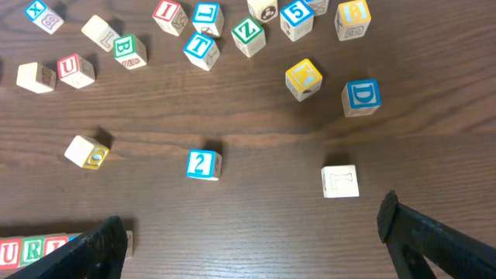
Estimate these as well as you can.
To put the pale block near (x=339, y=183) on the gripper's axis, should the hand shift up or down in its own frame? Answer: down
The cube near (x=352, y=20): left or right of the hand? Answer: right
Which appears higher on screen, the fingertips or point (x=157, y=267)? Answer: The fingertips.
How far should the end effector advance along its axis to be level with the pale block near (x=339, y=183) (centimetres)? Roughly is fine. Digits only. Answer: 13
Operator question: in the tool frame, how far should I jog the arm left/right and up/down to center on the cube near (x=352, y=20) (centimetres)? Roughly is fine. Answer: right: 12 / up: 8
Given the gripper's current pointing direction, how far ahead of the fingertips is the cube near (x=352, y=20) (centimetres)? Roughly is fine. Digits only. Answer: 24
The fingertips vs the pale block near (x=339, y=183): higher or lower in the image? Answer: Lower.
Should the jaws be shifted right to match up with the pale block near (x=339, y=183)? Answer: Yes.
